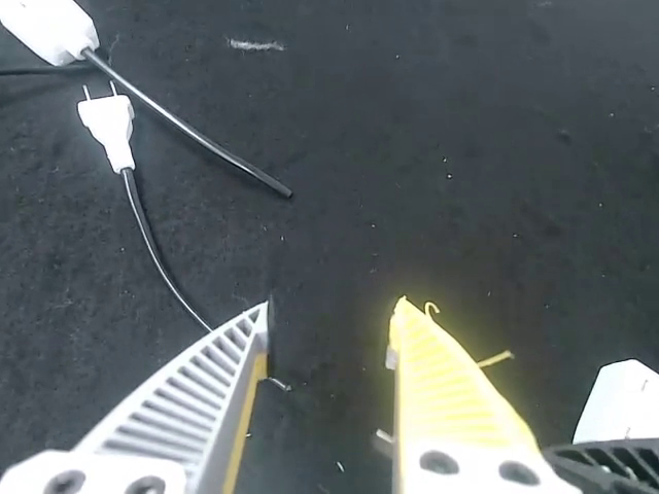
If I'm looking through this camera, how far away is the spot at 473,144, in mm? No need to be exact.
256
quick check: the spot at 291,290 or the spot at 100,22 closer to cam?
spot at 291,290
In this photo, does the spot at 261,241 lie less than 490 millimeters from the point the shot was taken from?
Yes
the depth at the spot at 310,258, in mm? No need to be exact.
212
